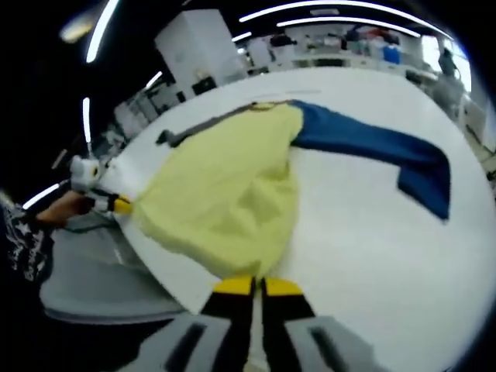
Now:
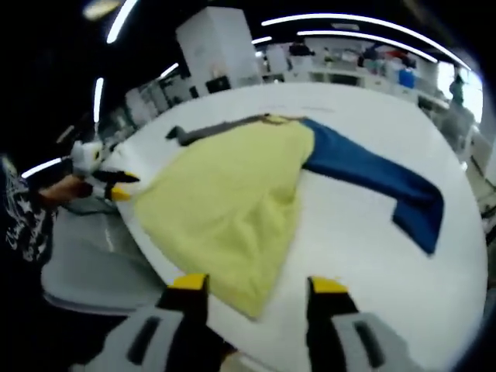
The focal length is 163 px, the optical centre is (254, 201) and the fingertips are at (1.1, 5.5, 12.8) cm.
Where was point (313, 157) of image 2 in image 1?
[303, 134]
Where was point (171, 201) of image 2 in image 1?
[165, 201]
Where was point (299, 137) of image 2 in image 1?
[287, 118]
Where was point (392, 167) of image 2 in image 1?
[388, 134]
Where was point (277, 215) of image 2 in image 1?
[273, 195]
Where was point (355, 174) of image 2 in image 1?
[350, 146]
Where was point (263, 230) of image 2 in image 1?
[260, 211]
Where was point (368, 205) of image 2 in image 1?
[369, 175]
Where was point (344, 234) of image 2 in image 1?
[347, 208]
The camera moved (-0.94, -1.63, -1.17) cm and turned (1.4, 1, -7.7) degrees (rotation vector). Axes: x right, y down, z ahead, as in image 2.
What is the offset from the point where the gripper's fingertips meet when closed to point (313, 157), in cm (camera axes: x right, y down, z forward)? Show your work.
In image 1: (303, 134)
Lens distortion: too large to triangulate
Depth ≈ 26.1 cm
Right of the camera ≈ 10.3 cm
Down from the camera ≈ -7.7 cm
Offset = (right, down, depth) − fingertips = (10.3, -7.7, 26.1) − (1.1, 5.5, 12.8) = (9.2, -13.2, 13.3) cm
If I closed now, would that point be between the fingertips? no
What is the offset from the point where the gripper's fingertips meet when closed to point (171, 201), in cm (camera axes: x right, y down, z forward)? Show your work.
In image 1: (165, 201)
Lens distortion: too large to triangulate
Depth ≈ 27.7 cm
Right of the camera ≈ -15.5 cm
Down from the camera ≈ -0.1 cm
Offset = (right, down, depth) − fingertips = (-15.5, -0.1, 27.7) − (1.1, 5.5, 12.8) = (-16.6, -5.6, 14.9) cm
If I closed now, would that point be between the fingertips? no
